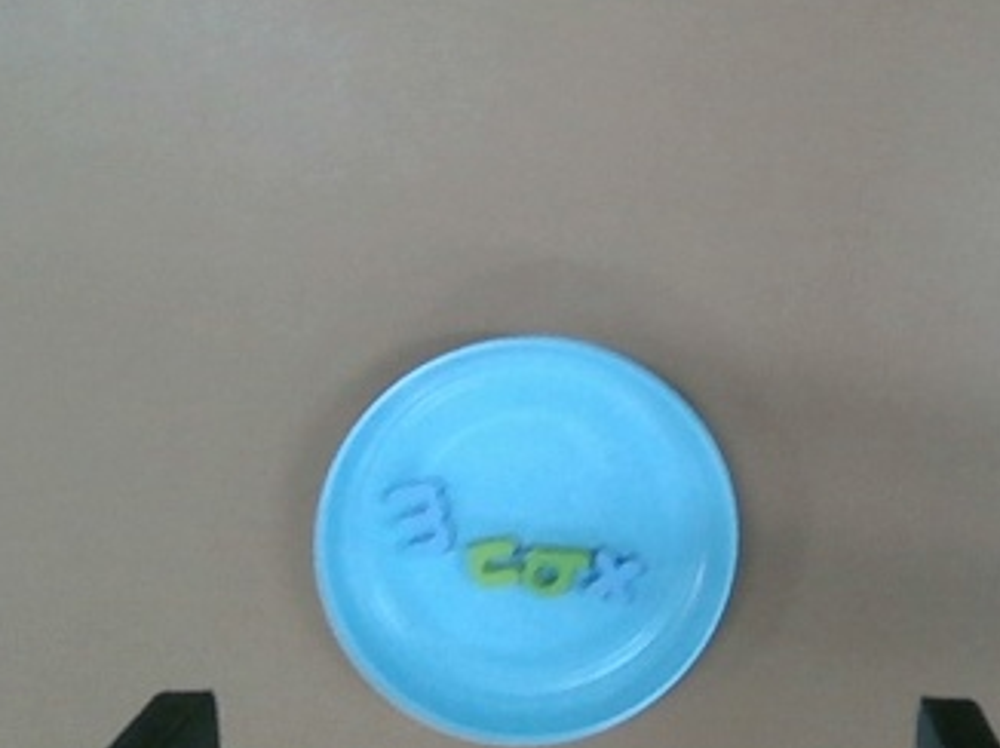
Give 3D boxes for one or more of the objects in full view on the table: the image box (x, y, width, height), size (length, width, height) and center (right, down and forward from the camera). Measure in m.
- blue plate: [316, 337, 423, 408]; [0.199, 0.194, 0.019]; [0.014, 0.081, 0.589] m

